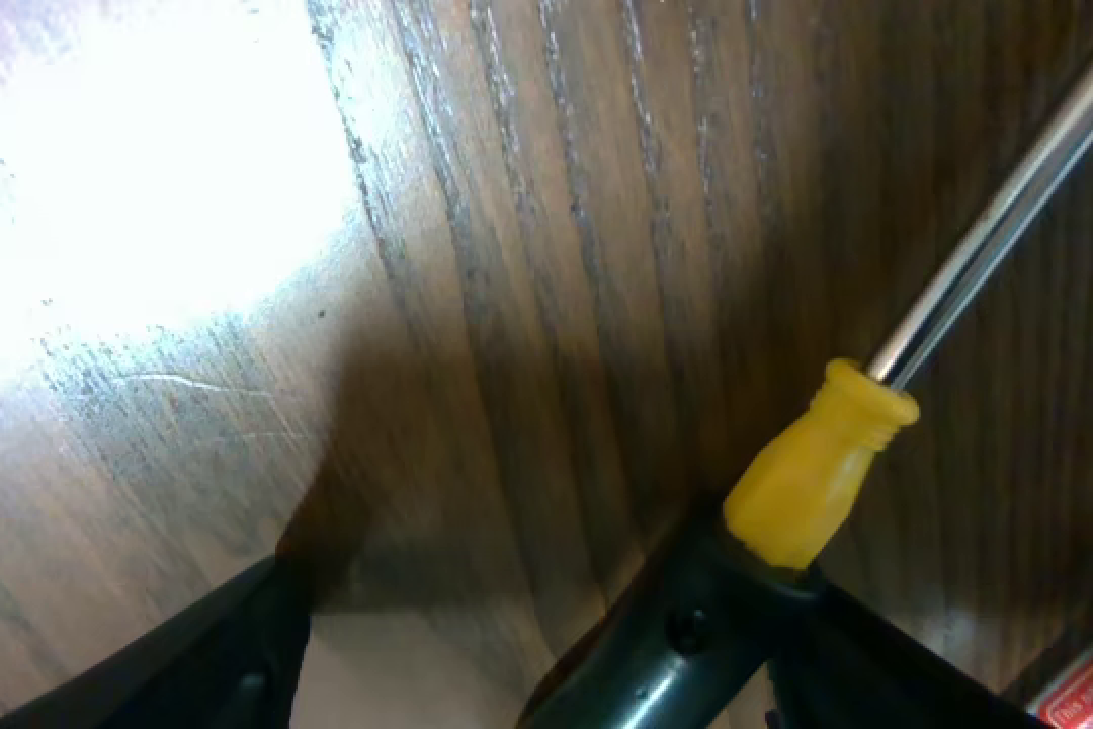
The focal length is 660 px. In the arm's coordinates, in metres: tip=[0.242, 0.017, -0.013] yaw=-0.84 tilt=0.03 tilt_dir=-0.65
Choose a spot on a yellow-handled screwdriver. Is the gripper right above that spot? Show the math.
Yellow-handled screwdriver: pixel (721, 596)
Going straight down, the gripper lands at: (532, 592)
Offset right in the picture ≈ 0.023 m
Offset up in the picture ≈ 0.013 m
Picture right, in the arm's axes = (cos(yaw), sin(yaw)) = (cos(-0.84), sin(-0.84)) = (0.667, -0.745)
Picture up, in the arm's axes = (-sin(yaw), cos(yaw)) = (0.745, 0.667)
Move = offset right * picture right + offset up * picture up = 0.023 * (0.667, -0.745) + 0.013 * (0.745, 0.667) = (0.025, -0.008) m
Target = tip + move = (0.242, 0.017) + (0.025, -0.008) = (0.267, 0.009) m
Length of the move = sqrt(0.025^2 + (-0.008)^2) = 0.026 m
Lined up (within 0.02 m)? 0.026 >= 0.02, so no
